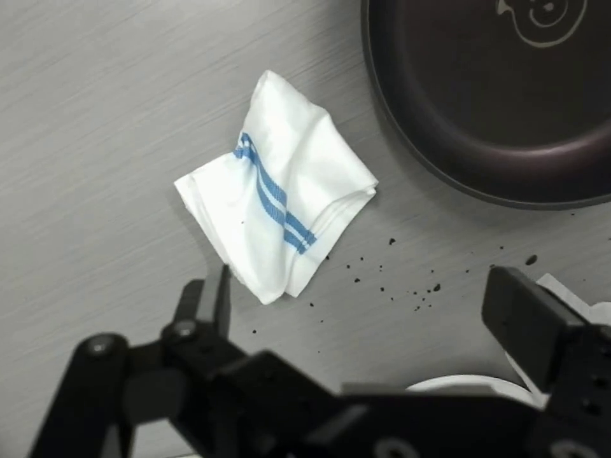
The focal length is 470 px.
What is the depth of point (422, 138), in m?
0.391
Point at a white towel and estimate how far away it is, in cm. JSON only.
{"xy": [274, 198], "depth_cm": 41.2}
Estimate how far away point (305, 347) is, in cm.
49.7
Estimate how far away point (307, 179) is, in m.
0.410
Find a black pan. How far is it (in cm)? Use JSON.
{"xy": [523, 83], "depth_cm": 39.0}
